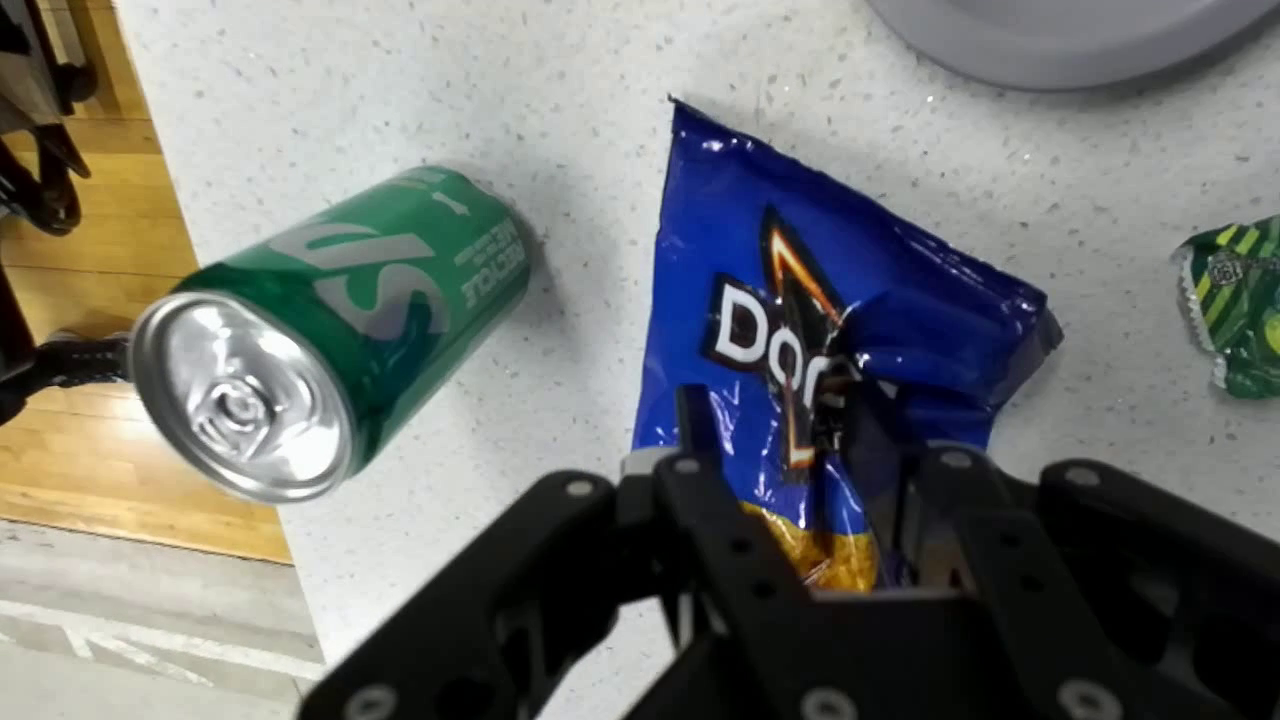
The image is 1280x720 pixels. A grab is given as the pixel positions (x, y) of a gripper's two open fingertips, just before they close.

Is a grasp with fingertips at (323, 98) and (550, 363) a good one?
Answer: No

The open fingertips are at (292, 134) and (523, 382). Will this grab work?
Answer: No

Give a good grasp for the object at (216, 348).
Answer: [[218, 215], [424, 459]]

